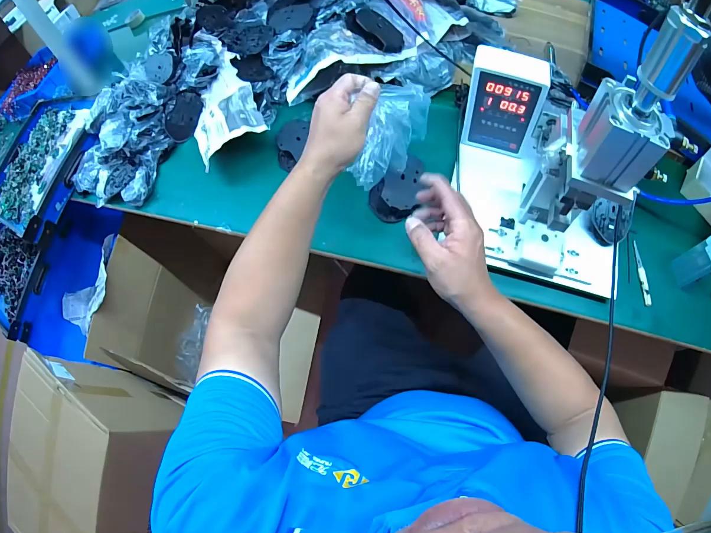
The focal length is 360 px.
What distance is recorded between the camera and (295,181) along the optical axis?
1.370 ft

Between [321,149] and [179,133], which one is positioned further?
[179,133]

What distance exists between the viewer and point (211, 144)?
1.941 feet

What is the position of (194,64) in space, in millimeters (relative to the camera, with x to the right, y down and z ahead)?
(-355, -441, 646)

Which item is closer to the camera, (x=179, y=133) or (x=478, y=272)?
(x=478, y=272)

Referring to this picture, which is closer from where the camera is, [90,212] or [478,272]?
[478,272]

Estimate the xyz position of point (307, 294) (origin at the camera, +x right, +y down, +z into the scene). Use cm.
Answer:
(-13.4, 7.8, 101.2)

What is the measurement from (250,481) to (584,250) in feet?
1.759

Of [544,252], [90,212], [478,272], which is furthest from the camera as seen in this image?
[90,212]

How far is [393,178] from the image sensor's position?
0.572 meters

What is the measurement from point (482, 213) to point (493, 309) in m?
0.215

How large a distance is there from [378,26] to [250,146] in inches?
13.37

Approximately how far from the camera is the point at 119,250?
0.868 m

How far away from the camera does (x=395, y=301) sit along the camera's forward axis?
28.32 inches

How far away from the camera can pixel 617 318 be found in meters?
0.473

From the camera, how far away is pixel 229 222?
0.623m

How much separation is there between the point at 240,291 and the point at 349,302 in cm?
39.1

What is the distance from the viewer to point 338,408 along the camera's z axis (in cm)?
59.3

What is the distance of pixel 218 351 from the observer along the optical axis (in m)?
0.376

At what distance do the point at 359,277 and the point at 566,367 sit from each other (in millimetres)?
471

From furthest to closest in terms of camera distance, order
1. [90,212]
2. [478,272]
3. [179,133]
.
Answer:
[90,212], [179,133], [478,272]

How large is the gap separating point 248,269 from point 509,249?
355 mm

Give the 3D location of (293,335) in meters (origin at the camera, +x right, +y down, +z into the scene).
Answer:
(-0.152, 0.167, 0.873)
